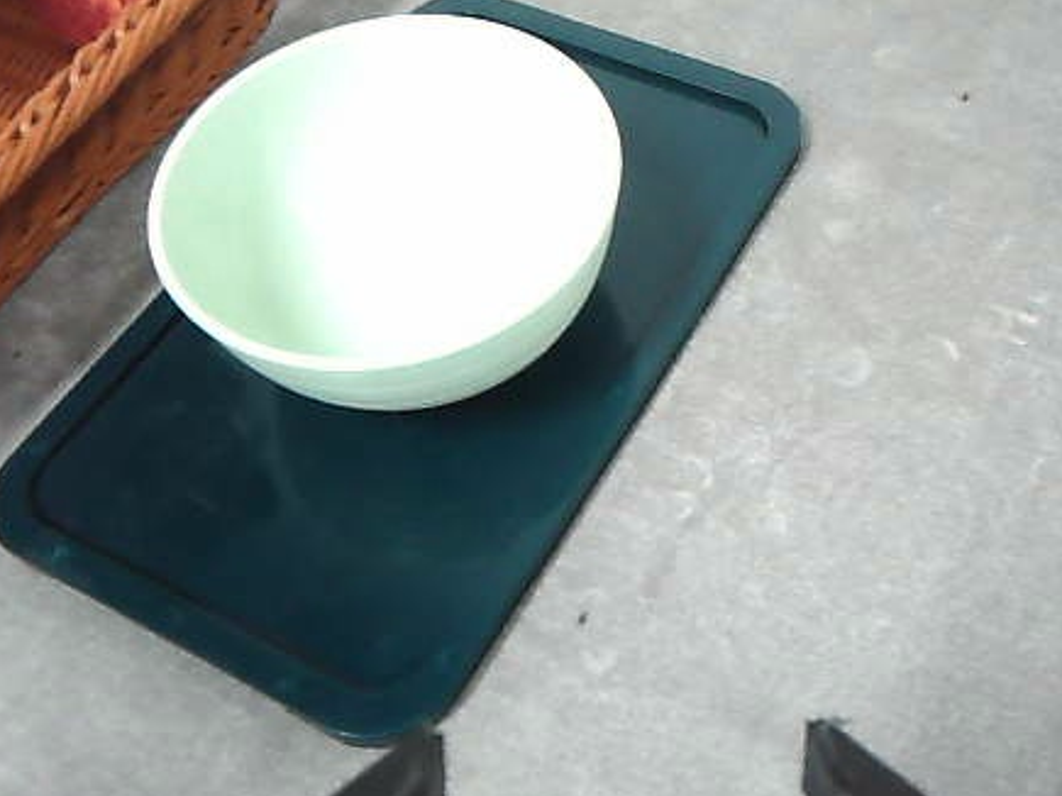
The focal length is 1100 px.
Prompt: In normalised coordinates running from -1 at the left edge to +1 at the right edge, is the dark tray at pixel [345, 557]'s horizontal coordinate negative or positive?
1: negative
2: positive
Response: 1

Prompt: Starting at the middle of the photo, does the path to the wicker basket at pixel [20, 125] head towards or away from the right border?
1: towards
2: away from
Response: 2

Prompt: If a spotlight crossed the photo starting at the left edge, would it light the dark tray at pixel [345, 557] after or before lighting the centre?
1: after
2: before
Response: 2

